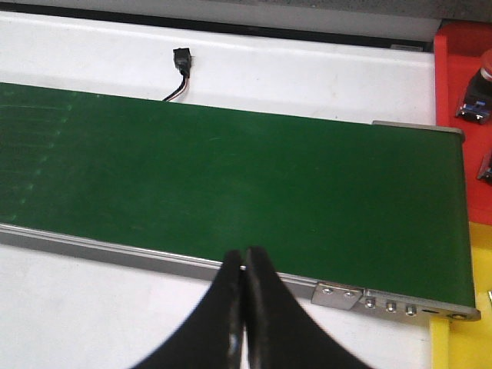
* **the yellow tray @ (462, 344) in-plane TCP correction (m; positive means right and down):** 0.177, 0.170
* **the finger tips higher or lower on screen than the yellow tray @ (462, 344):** higher
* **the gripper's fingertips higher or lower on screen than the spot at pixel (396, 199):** lower
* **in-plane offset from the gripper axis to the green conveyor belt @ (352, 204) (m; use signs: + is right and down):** 0.084, 0.059
